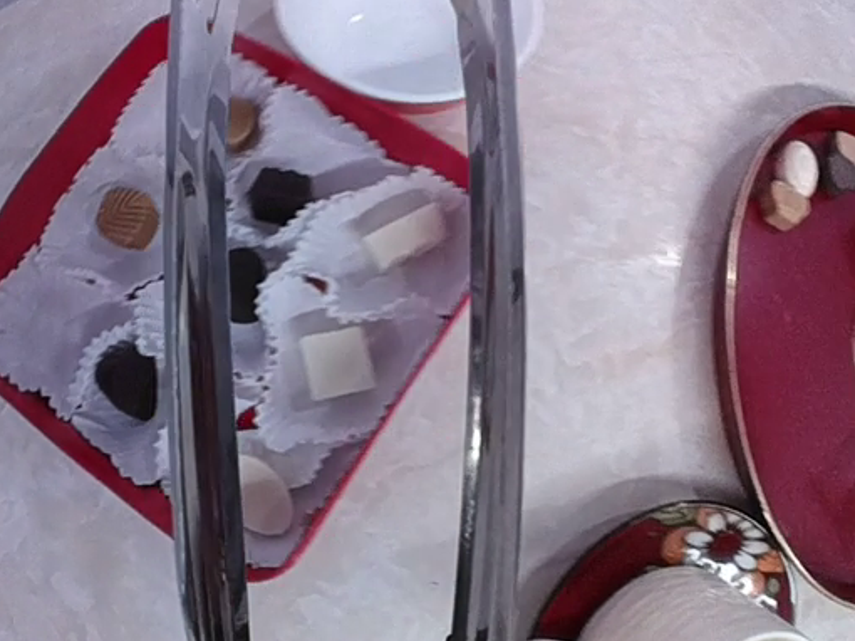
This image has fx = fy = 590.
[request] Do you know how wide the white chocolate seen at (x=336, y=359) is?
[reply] approximately 2.7 centimeters
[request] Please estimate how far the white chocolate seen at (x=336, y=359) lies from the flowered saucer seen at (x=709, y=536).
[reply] approximately 20.0 centimeters
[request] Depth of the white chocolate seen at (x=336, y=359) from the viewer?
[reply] approximately 24.7 centimeters
